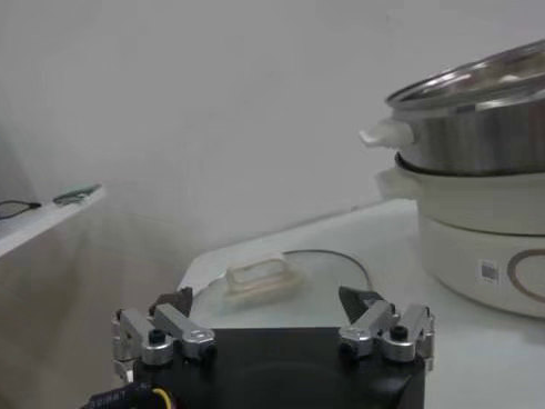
Given 0.6 m, is the steamer at 511,123 nearer the camera than that? Yes or no? Yes.
Given 1.3 m, is the spot at 64,155 nearer the camera than that? Yes or no? Yes.
Given 0.5 m, is the spot at 375,131 nearer the camera than that? Yes or no? Yes.
Given 0.3 m, is the spot at 194,19 nearer the camera than that? Yes or no? No.
Given 1 m, is the spot at 57,221 nearer the camera than that? Yes or no? Yes.
